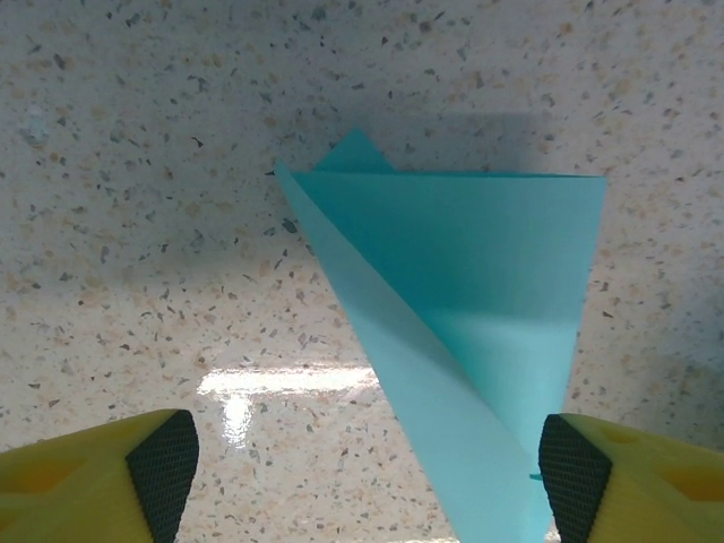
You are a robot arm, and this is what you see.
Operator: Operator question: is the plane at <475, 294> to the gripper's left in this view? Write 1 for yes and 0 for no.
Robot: 0
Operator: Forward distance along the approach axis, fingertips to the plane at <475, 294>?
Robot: Something like 4.1 centimeters.
